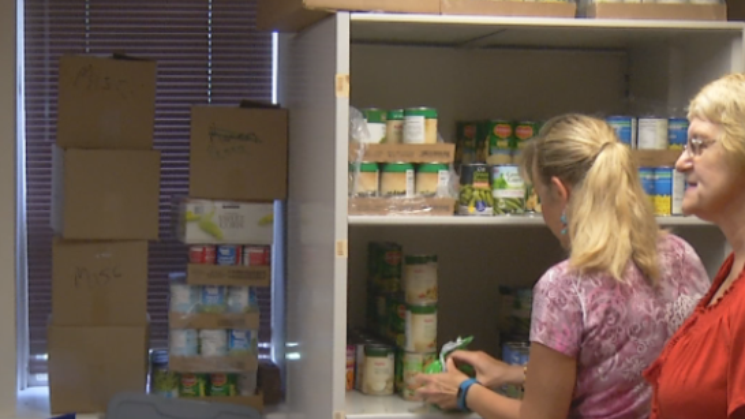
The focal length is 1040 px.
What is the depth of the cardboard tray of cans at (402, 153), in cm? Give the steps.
Edges: (364, 152), (454, 152)
Actual span ≈ 22.0 cm
Span in pixels = 454 - 364 = 90 px
Distance from the camera = focal length · actual span / span in pixels = 1040 · 22.0 / 90 = 254.2 cm
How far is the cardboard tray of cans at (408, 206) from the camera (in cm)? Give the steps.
Edges: (347, 206), (454, 206)
Actual span ≈ 25.8 cm
Span in pixels = 454 - 347 = 107 px
Distance from the camera = focal length · actual span / span in pixels = 1040 · 25.8 / 107 = 250.8 cm
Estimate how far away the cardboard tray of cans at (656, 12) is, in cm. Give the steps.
Edges: (586, 10), (727, 12)
Actual span ≈ 34.1 cm
Span in pixels = √((727 - 586)² + (12 - 10)²) = 141 px
Distance from the camera = focal length · actual span / span in pixels = 1040 · 34.1 / 141 = 251.5 cm
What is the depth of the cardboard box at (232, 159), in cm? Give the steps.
Edges: (189, 153), (288, 153)
Actual span ≈ 27.5 cm
Span in pixels = 288 - 189 = 99 px
Distance from the camera = focal length · actual span / span in pixels = 1040 · 27.5 / 99 = 288.9 cm
